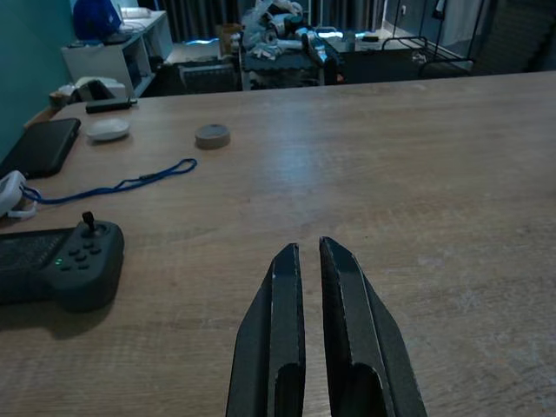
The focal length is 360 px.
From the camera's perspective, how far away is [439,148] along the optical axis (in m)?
0.485

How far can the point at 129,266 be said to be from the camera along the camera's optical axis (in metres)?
0.316

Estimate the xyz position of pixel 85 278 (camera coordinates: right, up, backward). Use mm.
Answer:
(-141, -49, -257)

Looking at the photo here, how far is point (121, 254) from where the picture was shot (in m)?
0.312

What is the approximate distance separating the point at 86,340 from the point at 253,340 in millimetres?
235

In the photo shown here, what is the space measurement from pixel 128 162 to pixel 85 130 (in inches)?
6.30

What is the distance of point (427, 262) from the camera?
0.308m

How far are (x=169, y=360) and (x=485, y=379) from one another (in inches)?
7.94

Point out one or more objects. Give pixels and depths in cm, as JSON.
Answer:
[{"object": "blue lanyard", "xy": [122, 184], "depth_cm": 42.6}, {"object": "black game controller", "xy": [51, 268], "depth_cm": 26.4}]

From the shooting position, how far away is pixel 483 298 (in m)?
0.274

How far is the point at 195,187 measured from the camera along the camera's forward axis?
42.2 cm

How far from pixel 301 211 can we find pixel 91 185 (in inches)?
10.13

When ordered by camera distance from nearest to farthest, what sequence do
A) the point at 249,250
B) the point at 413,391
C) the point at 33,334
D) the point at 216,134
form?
the point at 413,391, the point at 33,334, the point at 249,250, the point at 216,134

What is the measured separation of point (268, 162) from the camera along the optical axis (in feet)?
1.528

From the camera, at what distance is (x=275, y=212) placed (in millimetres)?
375

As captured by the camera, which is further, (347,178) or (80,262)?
(347,178)

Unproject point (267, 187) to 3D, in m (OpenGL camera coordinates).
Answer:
(-0.018, 0.026, -0.415)
